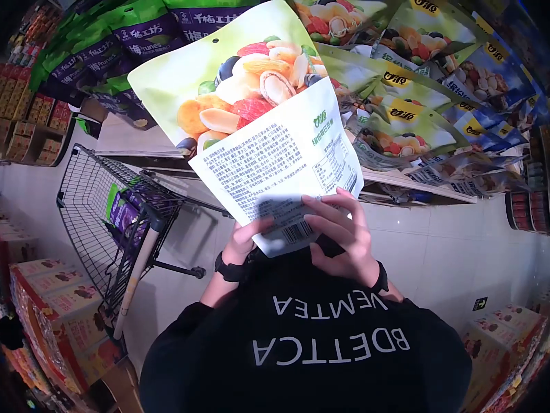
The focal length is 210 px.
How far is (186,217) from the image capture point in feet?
4.665

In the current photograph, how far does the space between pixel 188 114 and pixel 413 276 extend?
1799mm

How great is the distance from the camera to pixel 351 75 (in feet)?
1.074

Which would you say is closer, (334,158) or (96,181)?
(334,158)

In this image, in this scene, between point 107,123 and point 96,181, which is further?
point 96,181

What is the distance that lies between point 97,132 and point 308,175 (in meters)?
0.929

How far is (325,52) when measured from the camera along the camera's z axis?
29.1 cm

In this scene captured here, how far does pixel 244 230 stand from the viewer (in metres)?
0.274

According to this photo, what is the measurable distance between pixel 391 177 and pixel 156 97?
0.659m

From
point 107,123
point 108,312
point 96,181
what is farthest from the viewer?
point 96,181

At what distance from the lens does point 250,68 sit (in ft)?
0.611

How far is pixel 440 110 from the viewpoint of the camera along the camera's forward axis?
339mm

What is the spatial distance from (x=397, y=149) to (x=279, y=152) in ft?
1.096

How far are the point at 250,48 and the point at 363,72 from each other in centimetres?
24.4

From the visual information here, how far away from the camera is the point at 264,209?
267 mm

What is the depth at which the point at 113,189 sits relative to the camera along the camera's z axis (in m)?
0.738

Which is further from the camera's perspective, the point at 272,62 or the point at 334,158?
the point at 334,158

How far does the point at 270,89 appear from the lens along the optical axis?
0.646ft

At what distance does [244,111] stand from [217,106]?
1.10 inches

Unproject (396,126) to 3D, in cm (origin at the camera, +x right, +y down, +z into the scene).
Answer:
(23.5, -15.1, 33.4)

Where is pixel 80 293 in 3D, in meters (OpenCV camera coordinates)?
(-1.613, 0.743, 1.071)

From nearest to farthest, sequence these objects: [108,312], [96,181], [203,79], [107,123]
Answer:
[203,79]
[108,312]
[107,123]
[96,181]

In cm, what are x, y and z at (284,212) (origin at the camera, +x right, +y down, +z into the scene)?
(1.3, 0.8, 27.4)
